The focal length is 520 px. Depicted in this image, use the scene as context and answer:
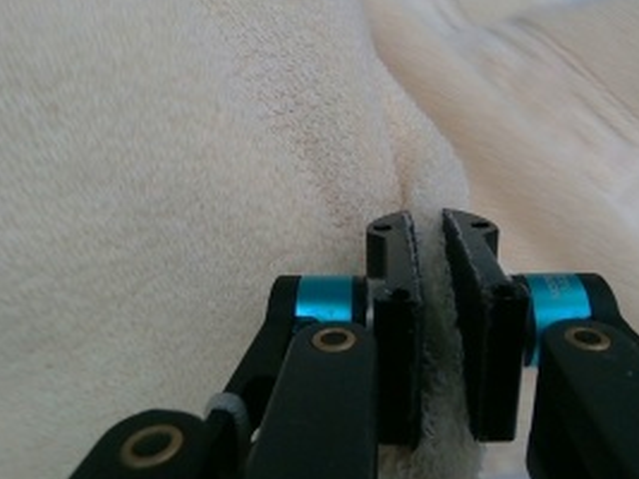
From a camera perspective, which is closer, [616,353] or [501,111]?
[616,353]

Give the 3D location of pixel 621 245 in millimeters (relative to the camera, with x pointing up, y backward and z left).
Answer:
(-2, -164, -101)

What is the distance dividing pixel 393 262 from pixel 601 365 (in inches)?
1.50

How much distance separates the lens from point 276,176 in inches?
5.63

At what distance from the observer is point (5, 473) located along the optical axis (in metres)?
0.11

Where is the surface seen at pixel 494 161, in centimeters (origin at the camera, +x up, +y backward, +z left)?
(2.7, -17.3, -6.0)

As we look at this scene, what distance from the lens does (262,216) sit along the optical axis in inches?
5.37

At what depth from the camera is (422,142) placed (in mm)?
147

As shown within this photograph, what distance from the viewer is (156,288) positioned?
0.411 ft

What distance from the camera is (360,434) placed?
0.05m

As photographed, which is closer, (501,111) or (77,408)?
(77,408)

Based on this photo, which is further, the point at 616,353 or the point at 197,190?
the point at 197,190

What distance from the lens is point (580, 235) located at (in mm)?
164

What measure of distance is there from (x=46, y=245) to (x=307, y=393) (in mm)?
96

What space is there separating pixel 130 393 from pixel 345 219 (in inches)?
2.56

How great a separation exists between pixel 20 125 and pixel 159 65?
0.04m

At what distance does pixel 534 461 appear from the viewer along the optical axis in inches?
2.81
